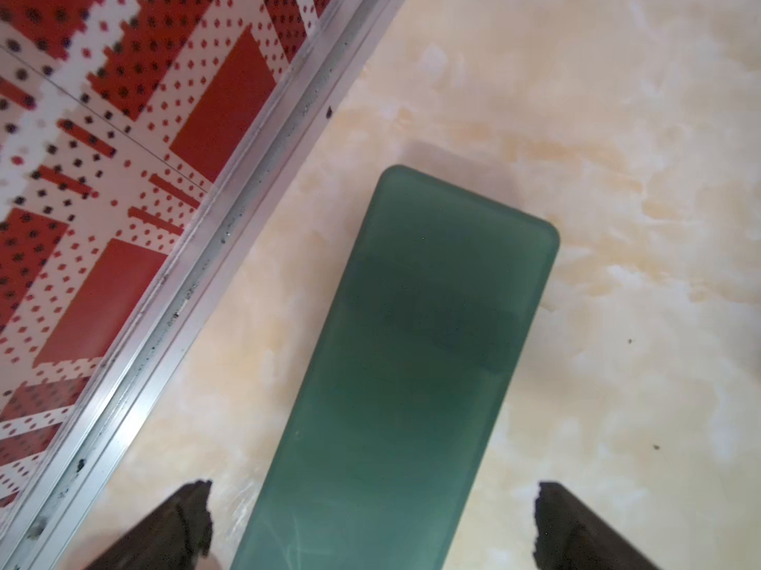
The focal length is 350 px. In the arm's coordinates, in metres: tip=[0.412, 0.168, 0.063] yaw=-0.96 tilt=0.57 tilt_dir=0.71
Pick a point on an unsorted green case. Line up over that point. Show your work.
Unsorted green case: pixel (357, 512)
Where the gripper would land: (373, 467)
Offset right in the picture ≈ -0.006 m
Offset up in the picture ≈ -0.014 m
Picture right, in the arm's axes = (cos(yaw), sin(yaw)) = (cos(-0.96), sin(-0.96)) = (0.574, -0.819)
Picture up, in the arm's axes = (-sin(yaw), cos(yaw)) = (0.819, 0.574)
Move = offset right × picture right + offset up × picture up = -0.006 × (0.574, -0.819) + (-0.014) × (0.819, 0.574) = (-0.015, -0.003) m
Target = tip + move = (0.412, 0.168) + (-0.015, -0.003) = (0.397, 0.165) m
Length of the move = √((-0.015)² + (-0.003)²) = 0.015 m
Already lined up (within 0.02 m)? 0.015 < 0.02, so yes
